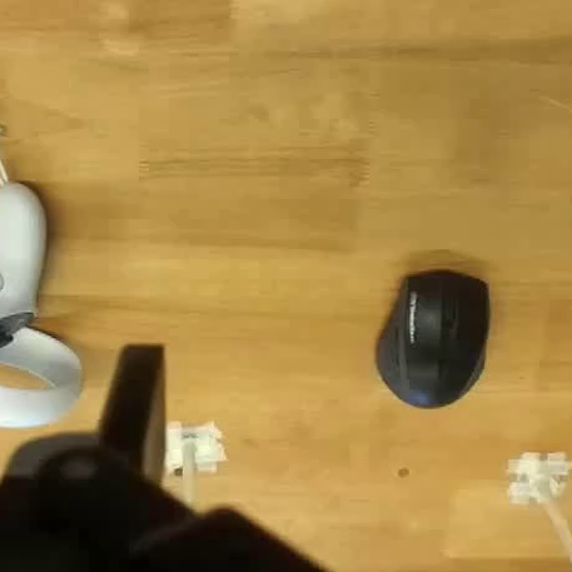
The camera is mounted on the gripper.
<question>From this vantage point, how far off is the mouse? In mm, please.</question>
<answer>569</answer>
<question>So how far is the mouse at (436,339) from the white controller at (10,250)? In mm, please.</question>
<answer>263</answer>
<question>Determine the physical width of the mouse. In mm, please.</question>
<answer>67</answer>
